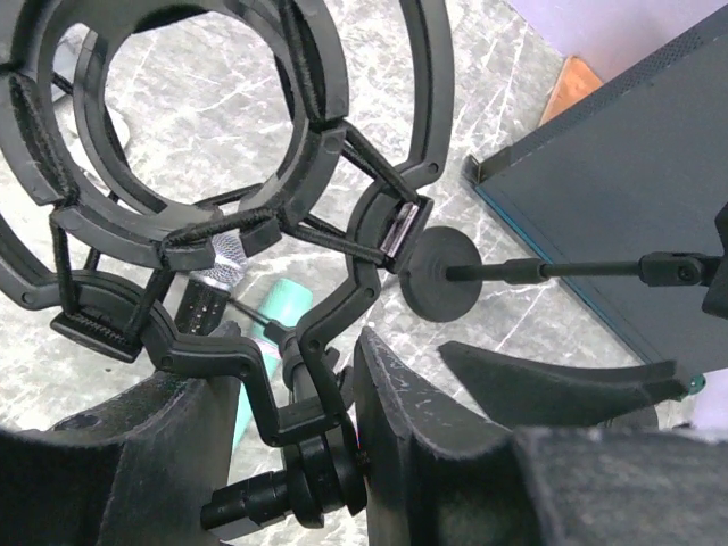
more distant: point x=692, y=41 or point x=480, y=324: Point x=480, y=324
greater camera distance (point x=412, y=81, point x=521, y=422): Point x=412, y=81
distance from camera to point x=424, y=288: 551 mm
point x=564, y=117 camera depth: 522 mm
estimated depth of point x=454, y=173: 592 mm
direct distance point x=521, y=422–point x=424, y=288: 268 mm
